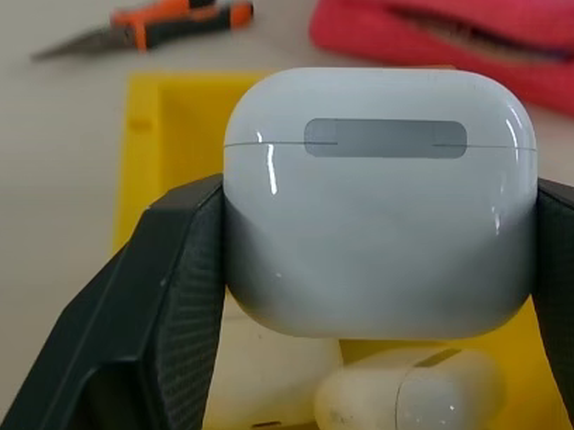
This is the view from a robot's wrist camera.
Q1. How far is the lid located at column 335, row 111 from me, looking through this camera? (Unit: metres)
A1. about 0.089 metres

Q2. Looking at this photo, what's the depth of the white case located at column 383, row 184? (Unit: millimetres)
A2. about 86 millimetres

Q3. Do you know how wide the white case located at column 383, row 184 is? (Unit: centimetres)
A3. about 4.9 centimetres

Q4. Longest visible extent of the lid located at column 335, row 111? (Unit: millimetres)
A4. about 47 millimetres

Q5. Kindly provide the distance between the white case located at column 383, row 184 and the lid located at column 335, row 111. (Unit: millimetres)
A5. about 14 millimetres

